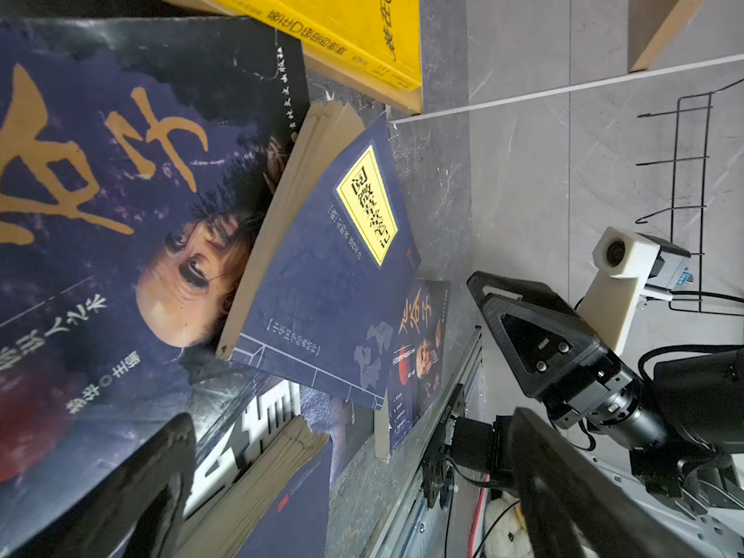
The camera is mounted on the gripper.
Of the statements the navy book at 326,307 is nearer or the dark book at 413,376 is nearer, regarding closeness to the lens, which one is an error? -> the dark book is nearer
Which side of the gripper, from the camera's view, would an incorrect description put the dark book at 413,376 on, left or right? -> left
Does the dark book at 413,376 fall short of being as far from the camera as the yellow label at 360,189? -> no
